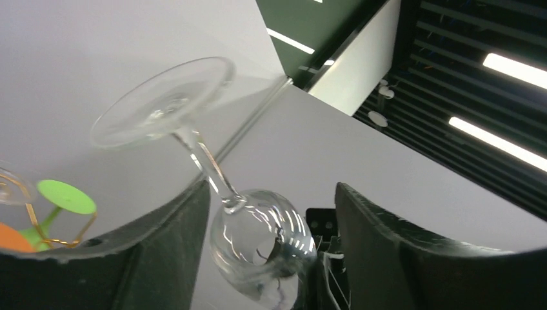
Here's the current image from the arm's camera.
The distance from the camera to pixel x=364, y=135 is 94 centimeters.
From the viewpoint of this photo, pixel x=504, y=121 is 209 centimeters away.
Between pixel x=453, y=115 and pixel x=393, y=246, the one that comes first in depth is pixel x=393, y=246.
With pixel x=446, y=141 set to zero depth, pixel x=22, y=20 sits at -214 centimeters.
